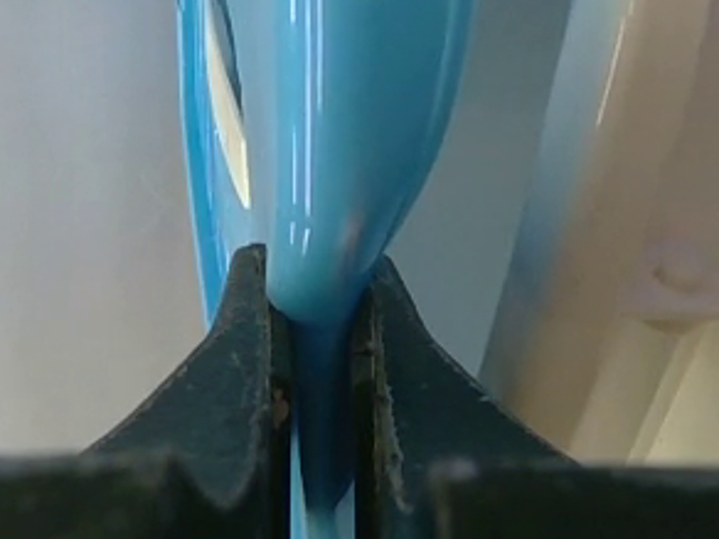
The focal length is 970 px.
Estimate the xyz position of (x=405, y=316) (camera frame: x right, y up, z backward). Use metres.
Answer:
(0.005, -0.005, -0.118)

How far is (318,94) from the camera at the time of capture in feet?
0.327

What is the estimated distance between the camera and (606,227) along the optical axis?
0.111m

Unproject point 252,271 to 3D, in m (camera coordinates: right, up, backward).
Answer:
(-0.014, 0.000, -0.125)

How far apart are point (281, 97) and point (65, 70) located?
1.233 ft

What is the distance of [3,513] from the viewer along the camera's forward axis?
0.034 metres

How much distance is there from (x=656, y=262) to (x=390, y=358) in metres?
0.041

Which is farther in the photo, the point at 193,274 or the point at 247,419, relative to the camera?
the point at 193,274

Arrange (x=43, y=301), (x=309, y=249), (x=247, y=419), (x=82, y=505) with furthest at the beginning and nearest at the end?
(x=43, y=301)
(x=309, y=249)
(x=247, y=419)
(x=82, y=505)

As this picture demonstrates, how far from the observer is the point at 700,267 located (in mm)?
127

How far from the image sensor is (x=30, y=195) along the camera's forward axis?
1.545 feet

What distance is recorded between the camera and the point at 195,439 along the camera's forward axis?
84 mm

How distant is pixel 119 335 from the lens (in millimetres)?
516

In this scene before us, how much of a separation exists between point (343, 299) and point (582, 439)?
0.140 feet

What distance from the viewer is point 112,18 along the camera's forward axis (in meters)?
0.441

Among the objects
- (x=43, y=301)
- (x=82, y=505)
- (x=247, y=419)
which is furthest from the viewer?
(x=43, y=301)

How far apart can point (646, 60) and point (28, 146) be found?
0.408 metres

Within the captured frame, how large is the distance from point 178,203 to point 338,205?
39.6cm

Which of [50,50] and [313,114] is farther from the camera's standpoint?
[50,50]

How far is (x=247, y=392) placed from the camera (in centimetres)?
9.4

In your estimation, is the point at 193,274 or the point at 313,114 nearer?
the point at 313,114

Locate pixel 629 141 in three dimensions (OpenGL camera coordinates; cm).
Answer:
(3.0, 1.4, -10.5)
